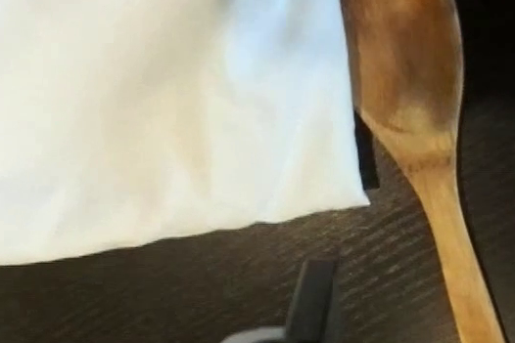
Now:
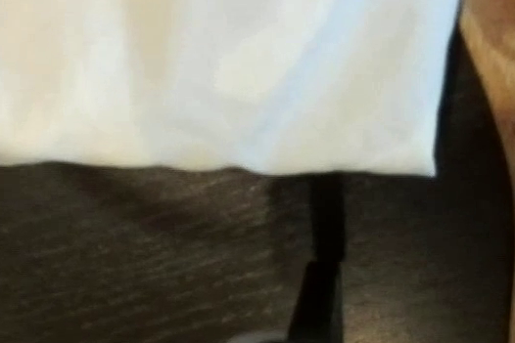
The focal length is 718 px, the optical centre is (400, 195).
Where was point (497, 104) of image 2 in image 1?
[396, 156]
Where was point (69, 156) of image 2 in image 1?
[170, 234]
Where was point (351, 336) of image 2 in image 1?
[353, 310]
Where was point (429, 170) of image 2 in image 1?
[364, 202]
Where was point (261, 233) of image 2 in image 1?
[286, 257]
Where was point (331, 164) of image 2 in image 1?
[309, 210]
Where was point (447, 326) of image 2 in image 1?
[409, 293]
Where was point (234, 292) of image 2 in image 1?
[278, 296]
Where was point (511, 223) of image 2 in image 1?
[429, 222]
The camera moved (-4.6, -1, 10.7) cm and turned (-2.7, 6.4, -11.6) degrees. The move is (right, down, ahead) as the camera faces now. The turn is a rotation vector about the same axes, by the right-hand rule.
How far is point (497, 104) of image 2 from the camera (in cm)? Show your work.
In image 1: (396, 156)
Lens distortion: small
Corrected for the turn = (396, 156) rotated by (2.7, -6.4, 11.6) degrees = (327, 114)
Disparity in x = 327 - 497 = -170 px
Pixels from centre = 327 - 400 = -73 px
Depth = (focal length × move right - pixels from centre × move ahead) / disparity = (718 × (-4.6) - (-73) × 10.7) / (-170) = (-3302.8 - (-781.1)) / (-170) = -2521.7 / (-170) = 14.8 cm
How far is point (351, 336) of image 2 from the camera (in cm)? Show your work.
In image 1: (353, 310)
Lens distortion: small
Corrected for the turn = (353, 310) rotated by (2.7, -6.4, 11.6) degrees = (253, 257)
Disparity in x = 253 - 351 = -98 px
Pixels from centre = 253 - 400 = -147 px
Depth = (focal length × move right - pixels from centre × move ahead) / disparity = (718 × (-4.6) - (-147) × 10.7) / (-98) = (-3302.8 - (-1572.9)) / (-98) = -1729.9 / (-98) = 17.7 cm
